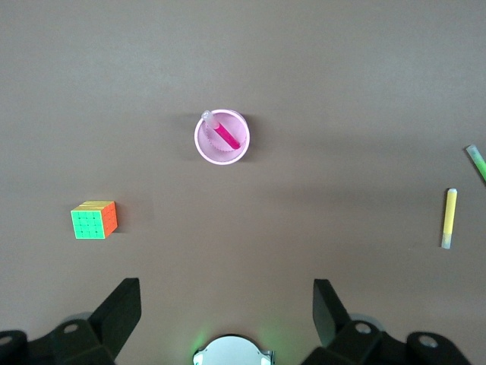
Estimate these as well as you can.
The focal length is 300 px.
Straight-line range from the fingertips to the pink cup near [220, 141]: 43 cm.
